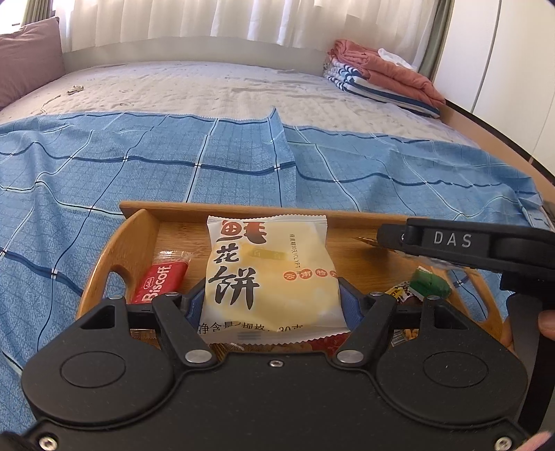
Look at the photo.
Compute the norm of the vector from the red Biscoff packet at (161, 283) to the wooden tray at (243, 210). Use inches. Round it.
Around 4 in.
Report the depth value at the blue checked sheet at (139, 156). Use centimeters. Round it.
32 cm, roughly.
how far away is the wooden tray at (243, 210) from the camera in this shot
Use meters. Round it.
About 0.25 m from the camera.
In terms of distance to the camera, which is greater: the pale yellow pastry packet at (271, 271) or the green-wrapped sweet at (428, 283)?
The green-wrapped sweet is further away.
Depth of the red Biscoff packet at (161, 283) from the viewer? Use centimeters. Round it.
About 17 cm from the camera.
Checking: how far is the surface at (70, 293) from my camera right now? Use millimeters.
Depth: 151 mm.
